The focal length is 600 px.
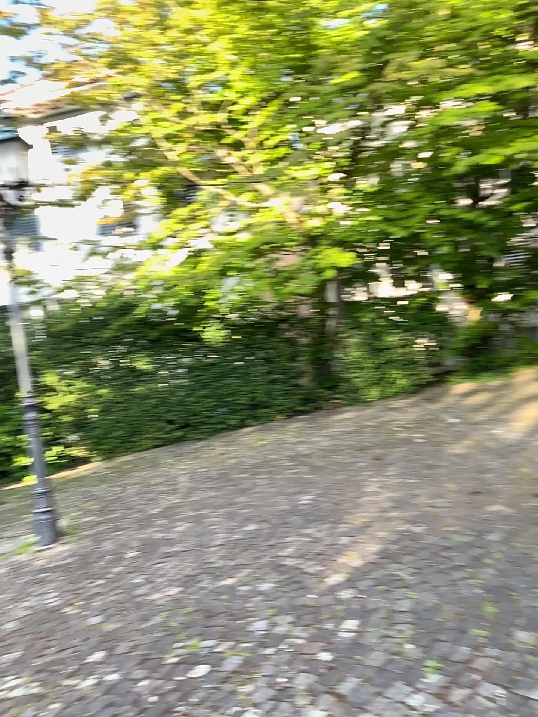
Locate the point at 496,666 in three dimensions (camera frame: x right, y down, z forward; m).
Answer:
(0.81, 1.12, 2.11)

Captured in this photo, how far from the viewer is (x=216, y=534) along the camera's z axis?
4.29 meters

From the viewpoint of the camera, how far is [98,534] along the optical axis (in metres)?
4.98

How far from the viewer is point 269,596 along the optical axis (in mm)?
3057

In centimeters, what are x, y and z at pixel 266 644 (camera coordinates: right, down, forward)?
(-1, 127, 258)

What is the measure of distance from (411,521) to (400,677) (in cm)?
165

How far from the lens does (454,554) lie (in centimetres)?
308

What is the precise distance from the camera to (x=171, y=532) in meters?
4.58

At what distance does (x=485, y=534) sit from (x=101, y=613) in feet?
7.04

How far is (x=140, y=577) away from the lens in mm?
3721

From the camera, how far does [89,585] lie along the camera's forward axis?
12.3 ft

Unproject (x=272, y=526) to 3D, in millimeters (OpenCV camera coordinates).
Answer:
(29, 1256, 4250)

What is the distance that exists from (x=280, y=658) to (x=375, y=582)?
694mm

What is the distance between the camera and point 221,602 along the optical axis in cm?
311

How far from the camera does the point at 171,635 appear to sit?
283cm
